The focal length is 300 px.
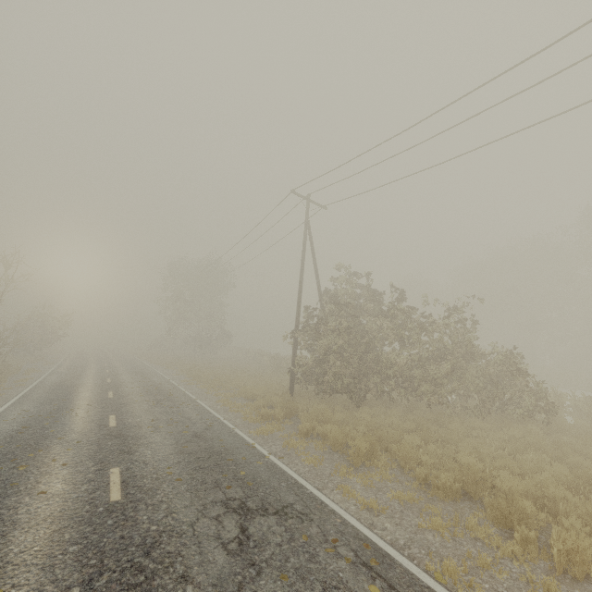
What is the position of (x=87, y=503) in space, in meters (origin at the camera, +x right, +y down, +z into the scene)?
(-3.72, 3.70, 5.27)

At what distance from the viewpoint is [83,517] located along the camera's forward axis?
16.0 ft

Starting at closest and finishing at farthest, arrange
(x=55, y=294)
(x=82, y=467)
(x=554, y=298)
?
(x=82, y=467), (x=554, y=298), (x=55, y=294)

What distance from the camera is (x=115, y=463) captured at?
22.6ft

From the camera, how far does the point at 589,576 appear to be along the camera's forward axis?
444 centimetres

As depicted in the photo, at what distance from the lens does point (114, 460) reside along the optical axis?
7082mm

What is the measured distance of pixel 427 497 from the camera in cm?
652

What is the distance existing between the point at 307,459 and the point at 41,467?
20.5ft

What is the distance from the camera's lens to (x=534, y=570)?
4.52m

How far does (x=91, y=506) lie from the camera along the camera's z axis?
17.0ft

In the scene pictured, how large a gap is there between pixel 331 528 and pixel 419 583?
4.85 feet

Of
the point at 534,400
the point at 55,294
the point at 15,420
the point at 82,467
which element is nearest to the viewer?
the point at 82,467

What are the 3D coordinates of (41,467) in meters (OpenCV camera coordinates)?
(-5.68, 3.82, 6.60)

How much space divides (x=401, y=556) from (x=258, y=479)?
10.5 feet

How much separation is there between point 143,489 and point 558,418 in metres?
15.8

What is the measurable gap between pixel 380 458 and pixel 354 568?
173 inches

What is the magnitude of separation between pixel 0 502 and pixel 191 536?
12.1ft

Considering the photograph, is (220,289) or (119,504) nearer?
(119,504)

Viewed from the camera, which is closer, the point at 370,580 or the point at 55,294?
the point at 370,580

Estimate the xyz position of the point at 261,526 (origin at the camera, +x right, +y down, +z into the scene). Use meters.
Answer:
(-0.57, 3.82, 4.89)

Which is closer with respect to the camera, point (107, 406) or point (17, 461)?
point (17, 461)
